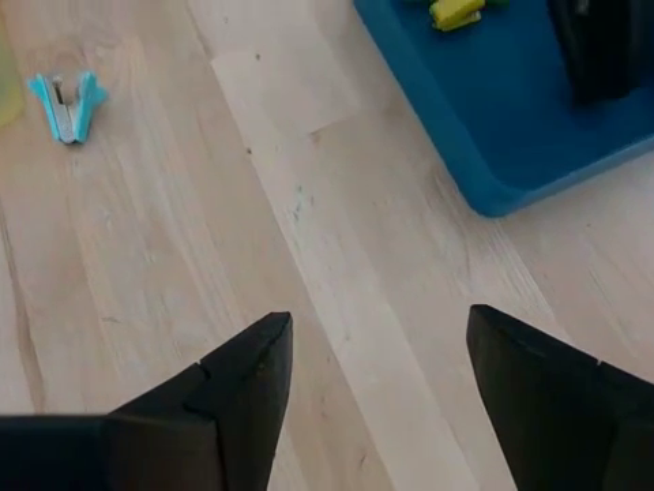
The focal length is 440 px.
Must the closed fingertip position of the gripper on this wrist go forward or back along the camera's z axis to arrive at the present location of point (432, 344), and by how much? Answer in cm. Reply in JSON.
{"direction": "forward", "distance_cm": 17.6}

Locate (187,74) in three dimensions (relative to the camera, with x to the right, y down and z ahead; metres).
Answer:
(-0.114, -0.139, 0.362)

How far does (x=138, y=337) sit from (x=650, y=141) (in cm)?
36.4

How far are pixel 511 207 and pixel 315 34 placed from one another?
0.216 meters

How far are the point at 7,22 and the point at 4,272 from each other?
0.760 ft

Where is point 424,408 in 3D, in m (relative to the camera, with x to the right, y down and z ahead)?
(0.061, 0.102, 0.273)

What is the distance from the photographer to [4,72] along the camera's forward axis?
1.116 ft

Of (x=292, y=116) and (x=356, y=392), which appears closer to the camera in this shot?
(x=356, y=392)

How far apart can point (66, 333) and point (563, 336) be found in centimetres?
33.3

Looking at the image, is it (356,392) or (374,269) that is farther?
(374,269)

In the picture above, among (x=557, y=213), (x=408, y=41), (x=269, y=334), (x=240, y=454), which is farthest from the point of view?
(x=557, y=213)

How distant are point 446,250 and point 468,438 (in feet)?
0.393

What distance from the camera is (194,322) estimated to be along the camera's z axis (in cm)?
30.1

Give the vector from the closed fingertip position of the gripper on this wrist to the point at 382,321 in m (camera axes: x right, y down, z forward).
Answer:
(0.024, 0.031, 0.182)

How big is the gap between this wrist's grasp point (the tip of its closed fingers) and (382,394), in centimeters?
18.6

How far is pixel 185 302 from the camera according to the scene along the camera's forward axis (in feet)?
1.002

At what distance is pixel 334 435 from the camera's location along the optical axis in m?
0.273

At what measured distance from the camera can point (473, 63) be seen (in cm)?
34.3

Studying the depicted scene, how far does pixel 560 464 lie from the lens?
68mm

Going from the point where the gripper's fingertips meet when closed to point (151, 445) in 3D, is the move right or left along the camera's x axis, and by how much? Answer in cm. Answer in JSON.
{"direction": "left", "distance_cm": 2.9}

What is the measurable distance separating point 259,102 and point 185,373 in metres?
0.308

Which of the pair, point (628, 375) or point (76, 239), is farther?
point (76, 239)

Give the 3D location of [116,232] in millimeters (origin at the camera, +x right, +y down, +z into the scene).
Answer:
(-154, -9, 325)

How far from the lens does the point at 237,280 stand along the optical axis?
0.307 metres

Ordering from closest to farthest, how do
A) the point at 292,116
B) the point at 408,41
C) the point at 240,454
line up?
the point at 240,454, the point at 408,41, the point at 292,116

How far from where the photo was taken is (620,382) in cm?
6.6

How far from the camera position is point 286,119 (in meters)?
0.342
